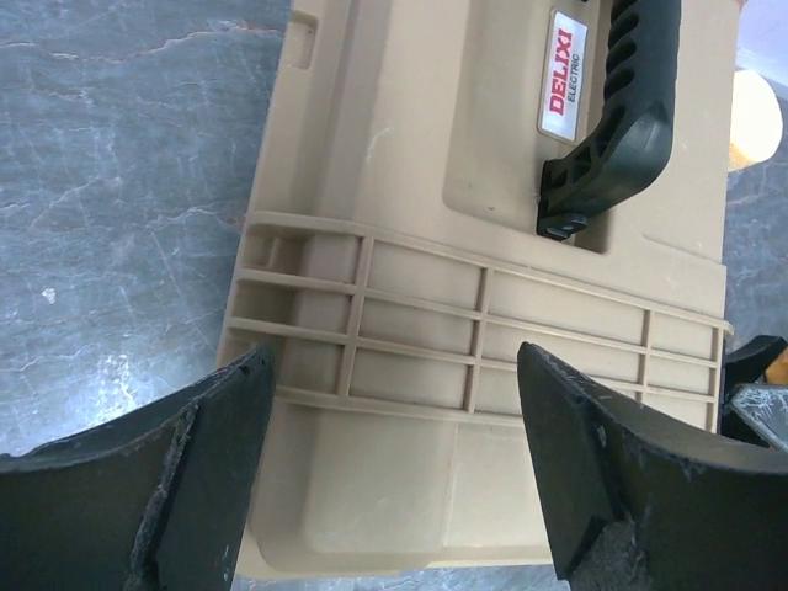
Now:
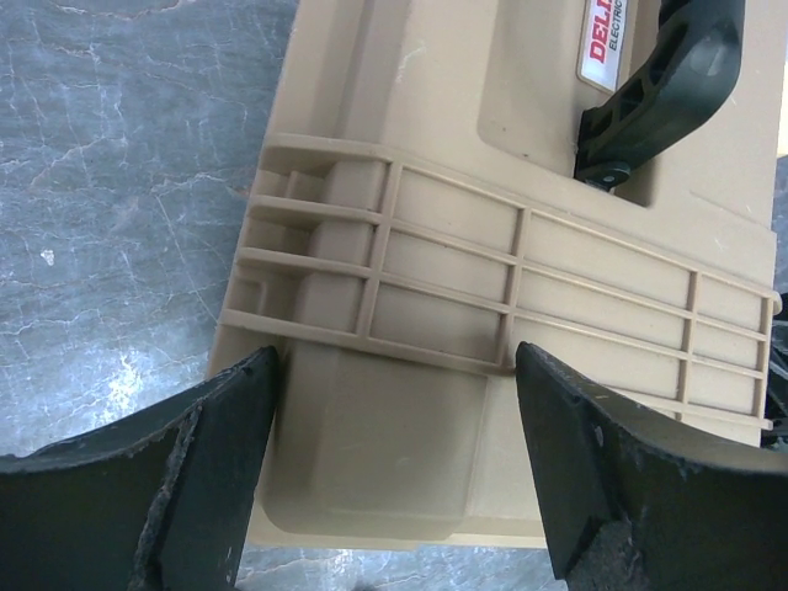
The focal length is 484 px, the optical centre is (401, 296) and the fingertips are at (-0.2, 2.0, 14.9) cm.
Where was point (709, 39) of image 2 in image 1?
[643, 122]
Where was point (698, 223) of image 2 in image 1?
[650, 266]
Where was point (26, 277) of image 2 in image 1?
[29, 316]
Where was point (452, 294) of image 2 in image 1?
[422, 352]
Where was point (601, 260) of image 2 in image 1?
[560, 307]
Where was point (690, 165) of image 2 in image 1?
[643, 211]
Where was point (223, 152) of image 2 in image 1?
[214, 186]
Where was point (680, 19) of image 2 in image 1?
[619, 100]
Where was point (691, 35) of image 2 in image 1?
[628, 116]
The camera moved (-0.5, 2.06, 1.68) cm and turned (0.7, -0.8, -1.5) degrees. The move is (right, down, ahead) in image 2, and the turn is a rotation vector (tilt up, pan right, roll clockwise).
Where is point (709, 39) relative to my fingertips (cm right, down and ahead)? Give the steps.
In image 1: (643, 122)
Lens distortion: small
Corrected for the turn = (643, 122) rotated by (-0.7, 0.8, 1.5) degrees = (655, 134)
Parallax in y = 134 - 39 = 95 px
Pixels from centre = 134 - 296 = -162 px
Depth = (focal length × move down - pixels from centre × move ahead) / parallax = (484 × 2.06 - (-162) × 1.68) / 95 = (997.04 - (-272.16)) / 95 = 1269.2 / 95 = 13.4 cm
Right of the camera = (x - centre x) × depth / focal length = (709 - 401) × 13.4 / 484 = 8.5 cm
Down from the camera = (y - centre y) × depth / focal length = (39 - 296) × 13.4 / 484 = -7.1 cm
Offset = (right, down, depth) - fingertips = (8.5, -7.1, 13.4) - (-0.2, 2.0, 14.9) = (8.7, -9.1, -1.5) cm
Between the fingers? no
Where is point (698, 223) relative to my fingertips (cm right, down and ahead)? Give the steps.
In image 1: (650, 266)
Lens distortion: small
Corrected for the turn = (650, 266) rotated by (-0.7, 0.8, 1.5) degrees = (659, 278)
Parallax in y = 278 - 223 = 55 px
Pixels from centre = 278 - 296 = -18 px
Depth = (focal length × move down - pixels from centre × move ahead) / parallax = (484 × 2.06 - (-18) × 1.68) / 55 = (997.04 - (-30.24)) / 55 = 1027.28 / 55 = 18.7 cm
Right of the camera = (x - centre x) × depth / focal length = (698 - 401) × 18.7 / 484 = 11.5 cm
Down from the camera = (y - centre y) × depth / focal length = (223 - 296) × 18.7 / 484 = -2.8 cm
Offset = (right, down, depth) - fingertips = (11.5, -2.8, 18.7) - (-0.2, 2.0, 14.9) = (11.7, -4.8, 3.8) cm
Between the fingers? no
